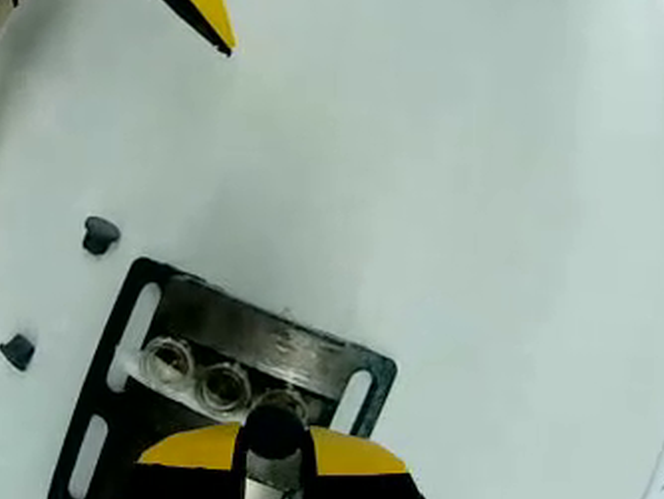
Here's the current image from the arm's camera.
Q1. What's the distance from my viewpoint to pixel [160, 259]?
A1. 19.2 cm.

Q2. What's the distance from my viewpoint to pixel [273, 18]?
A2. 22.2 cm.

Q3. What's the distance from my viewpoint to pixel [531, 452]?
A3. 20.8 cm.

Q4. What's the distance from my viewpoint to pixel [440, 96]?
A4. 23.0 cm.

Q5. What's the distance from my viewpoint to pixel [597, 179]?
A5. 24.1 cm.

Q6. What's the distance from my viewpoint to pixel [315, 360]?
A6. 15.5 cm.

